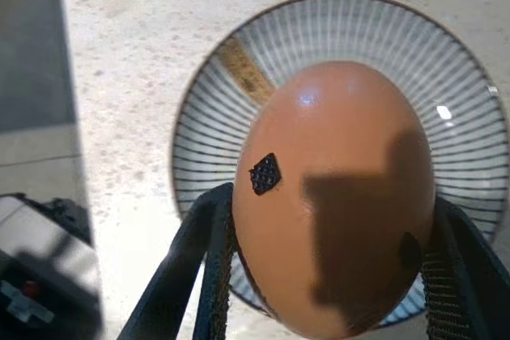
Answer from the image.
To grasp the egg located at (334, 199), the gripper must open about 1.7 inches.
The range from the camera to the egg located at (334, 199) is 3.8 inches.
